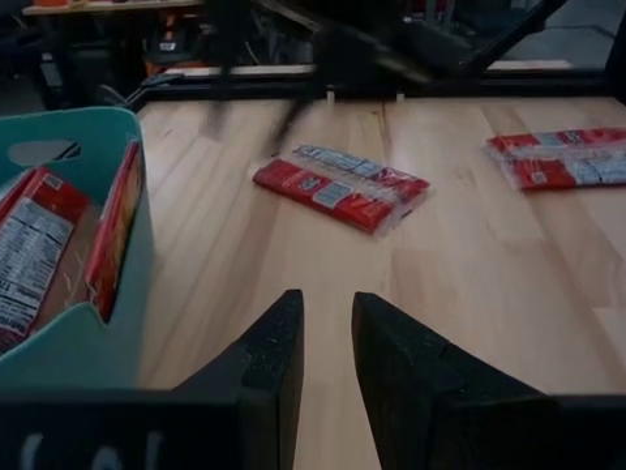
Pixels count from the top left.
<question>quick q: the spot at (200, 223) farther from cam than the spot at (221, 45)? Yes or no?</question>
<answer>yes</answer>
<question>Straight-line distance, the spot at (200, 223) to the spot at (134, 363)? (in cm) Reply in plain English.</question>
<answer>17.8 cm</answer>
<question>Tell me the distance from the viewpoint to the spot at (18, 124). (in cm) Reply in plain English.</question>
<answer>That's 34.2 cm.</answer>
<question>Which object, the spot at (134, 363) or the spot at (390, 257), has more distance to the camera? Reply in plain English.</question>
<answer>The farther one is the spot at (390, 257).</answer>
